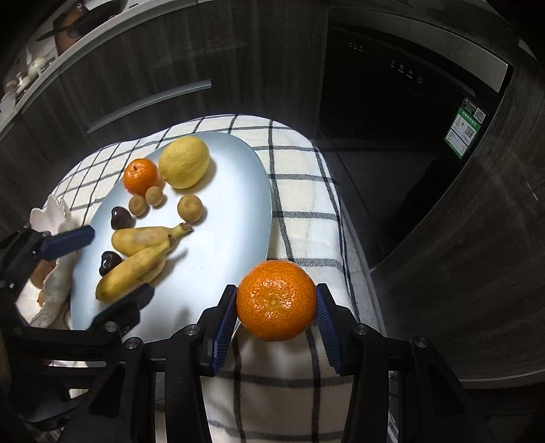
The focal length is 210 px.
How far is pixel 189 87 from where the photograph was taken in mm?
566

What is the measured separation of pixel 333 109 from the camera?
0.611 metres

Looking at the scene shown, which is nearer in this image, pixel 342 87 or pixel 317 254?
pixel 317 254

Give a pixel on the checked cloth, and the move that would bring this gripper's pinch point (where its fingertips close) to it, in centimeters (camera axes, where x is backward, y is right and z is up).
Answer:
(306, 211), offset (-8.2, 3.0, 6.1)

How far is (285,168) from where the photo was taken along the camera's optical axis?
0.242 meters

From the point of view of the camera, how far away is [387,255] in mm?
476

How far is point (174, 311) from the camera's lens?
15.9cm

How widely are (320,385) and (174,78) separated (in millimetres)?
862

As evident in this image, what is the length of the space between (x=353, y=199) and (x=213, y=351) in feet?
1.992

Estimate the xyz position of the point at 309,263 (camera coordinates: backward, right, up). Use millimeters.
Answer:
(-184, 29, -25)

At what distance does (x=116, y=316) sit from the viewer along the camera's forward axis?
0.086 m

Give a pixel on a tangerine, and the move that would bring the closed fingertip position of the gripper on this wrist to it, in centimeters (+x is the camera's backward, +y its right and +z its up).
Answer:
(276, 300), offset (3.1, -0.1, 0.5)

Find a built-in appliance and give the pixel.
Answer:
(392, 102)

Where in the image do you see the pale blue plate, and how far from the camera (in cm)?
(217,239), 19.2 cm

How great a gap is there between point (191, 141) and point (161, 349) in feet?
0.660

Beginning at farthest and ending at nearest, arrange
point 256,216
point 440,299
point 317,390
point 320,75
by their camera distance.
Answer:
point 320,75 → point 440,299 → point 256,216 → point 317,390

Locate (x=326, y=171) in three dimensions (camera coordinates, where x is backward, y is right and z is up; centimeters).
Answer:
(-24.1, 6.1, 7.6)

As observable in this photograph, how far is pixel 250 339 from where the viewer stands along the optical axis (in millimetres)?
152

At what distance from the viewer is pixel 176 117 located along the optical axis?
657 mm

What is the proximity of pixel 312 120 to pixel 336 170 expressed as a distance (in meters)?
0.288

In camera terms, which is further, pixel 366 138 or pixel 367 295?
pixel 367 295
